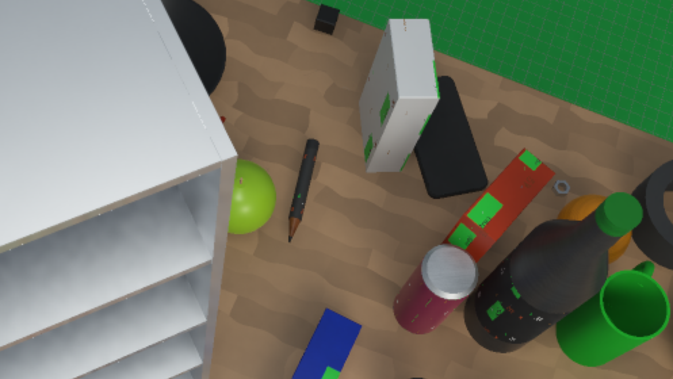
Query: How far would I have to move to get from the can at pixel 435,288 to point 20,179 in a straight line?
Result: 20.3 in
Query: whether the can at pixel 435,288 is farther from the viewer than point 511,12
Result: no
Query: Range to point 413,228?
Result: 40.1 in from the camera.
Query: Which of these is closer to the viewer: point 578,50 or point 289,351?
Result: It looks like point 289,351 is nearer.
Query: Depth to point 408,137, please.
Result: It's roughly 37.9 in from the lens.
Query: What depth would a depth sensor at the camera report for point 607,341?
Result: Approximately 35.9 in.
